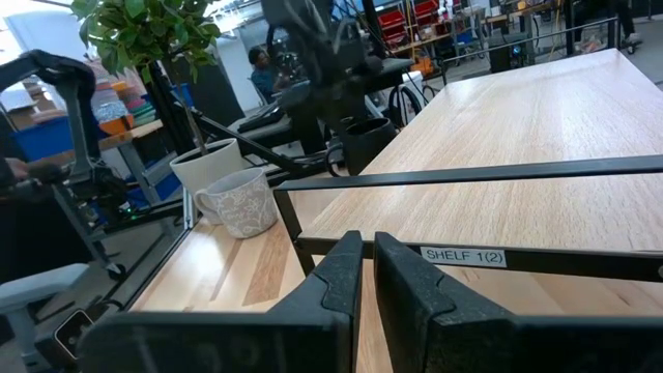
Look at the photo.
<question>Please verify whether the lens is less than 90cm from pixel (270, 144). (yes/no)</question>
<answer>No</answer>
